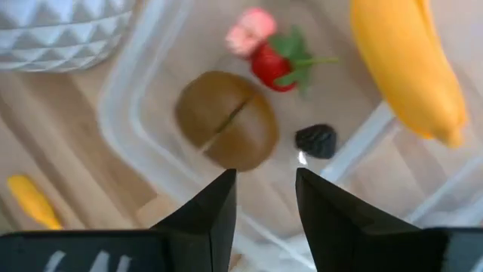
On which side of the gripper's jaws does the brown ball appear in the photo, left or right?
Left.
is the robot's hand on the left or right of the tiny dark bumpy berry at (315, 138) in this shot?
Left.
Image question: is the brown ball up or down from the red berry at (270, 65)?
Down.
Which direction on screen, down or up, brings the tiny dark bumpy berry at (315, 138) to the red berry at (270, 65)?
Up.
